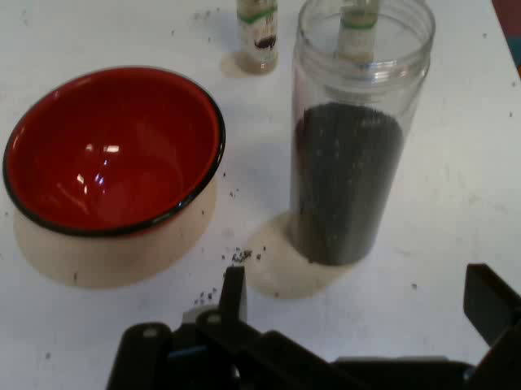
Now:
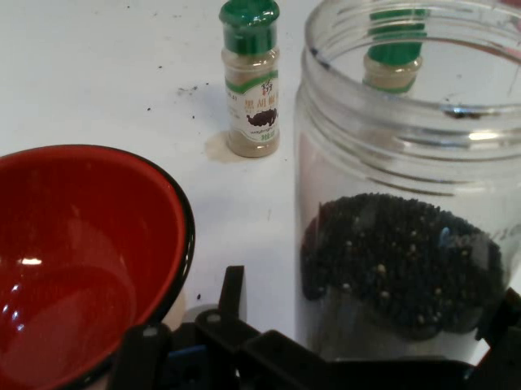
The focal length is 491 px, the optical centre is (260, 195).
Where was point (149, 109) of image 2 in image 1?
[173, 32]
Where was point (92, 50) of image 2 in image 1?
out of view
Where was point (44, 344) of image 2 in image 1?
[125, 203]
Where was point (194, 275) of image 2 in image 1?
[222, 163]
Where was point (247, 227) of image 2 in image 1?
[255, 126]
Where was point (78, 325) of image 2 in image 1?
[146, 191]
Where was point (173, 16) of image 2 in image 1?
out of view
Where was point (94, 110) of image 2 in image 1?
[128, 33]
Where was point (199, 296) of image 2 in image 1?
[224, 174]
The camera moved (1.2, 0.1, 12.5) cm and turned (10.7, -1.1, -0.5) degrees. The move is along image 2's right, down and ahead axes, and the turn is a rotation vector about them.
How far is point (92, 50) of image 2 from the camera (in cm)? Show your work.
Match in image 1: out of view, so can't triangulate
Depth by eye ≈ 48.5 cm
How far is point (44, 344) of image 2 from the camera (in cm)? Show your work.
Match in image 1: (125, 203)
Lens distortion: small
Without the rotation = (125, 203) rotated by (-10.7, 1.1, 0.5) degrees = (132, 295)
Parallax in x = 132 − 44 = 88 px
Pixels from centre = 132 − 260 = -128 px
Depth = (focal length × move right − pixels from centre × move ahead) / parallax = (491 × 1.2 − (-128) × 12.5) / 88 = (589.2 − (-1600)) / 88 = 2189.2 / 88 = 24.9 cm
